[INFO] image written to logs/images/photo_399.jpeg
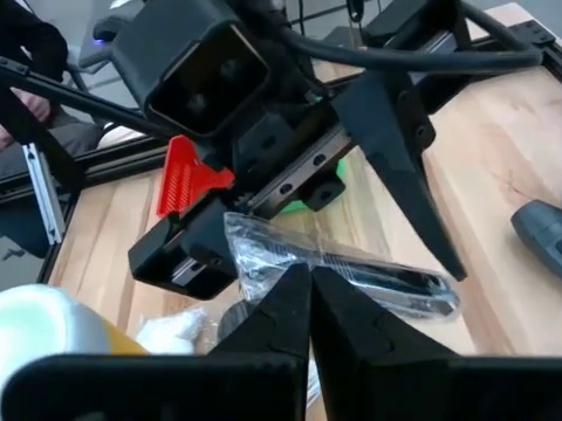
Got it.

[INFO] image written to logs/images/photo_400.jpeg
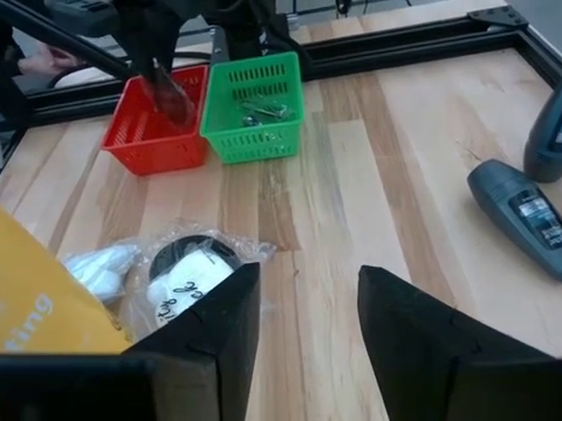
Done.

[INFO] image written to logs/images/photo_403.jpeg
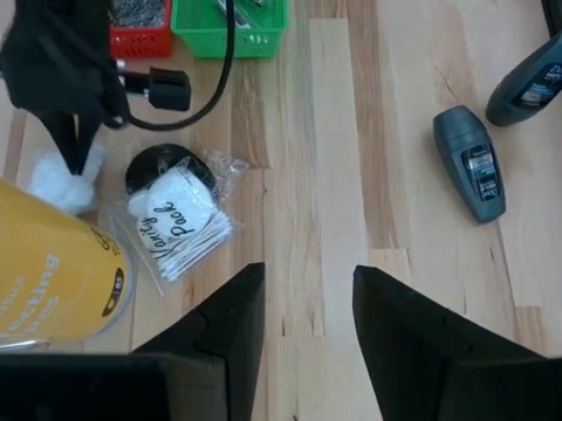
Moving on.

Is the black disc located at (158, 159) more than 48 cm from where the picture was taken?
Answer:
Nope.
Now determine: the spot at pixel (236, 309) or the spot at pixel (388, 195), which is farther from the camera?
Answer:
The spot at pixel (388, 195).
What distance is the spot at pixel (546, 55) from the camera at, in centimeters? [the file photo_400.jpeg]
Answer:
48 cm.
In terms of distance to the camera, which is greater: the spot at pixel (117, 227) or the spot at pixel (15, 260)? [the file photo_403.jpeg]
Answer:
The spot at pixel (117, 227).
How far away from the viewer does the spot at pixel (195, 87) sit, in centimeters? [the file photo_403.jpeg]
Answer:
41 cm.
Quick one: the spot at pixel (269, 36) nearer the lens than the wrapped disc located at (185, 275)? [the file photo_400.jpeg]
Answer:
Nope.
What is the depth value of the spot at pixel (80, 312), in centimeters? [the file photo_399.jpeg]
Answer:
20 cm.
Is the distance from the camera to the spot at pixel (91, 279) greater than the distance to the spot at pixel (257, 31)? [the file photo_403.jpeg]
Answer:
Nope.
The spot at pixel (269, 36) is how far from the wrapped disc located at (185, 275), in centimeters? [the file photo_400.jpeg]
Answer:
36 cm.
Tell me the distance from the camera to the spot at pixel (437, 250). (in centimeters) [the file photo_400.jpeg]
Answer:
34 cm.
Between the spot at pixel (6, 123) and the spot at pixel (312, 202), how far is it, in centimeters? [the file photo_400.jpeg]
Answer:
50 cm.
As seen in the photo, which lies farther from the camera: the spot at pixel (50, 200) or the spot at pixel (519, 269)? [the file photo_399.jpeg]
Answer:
The spot at pixel (50, 200).
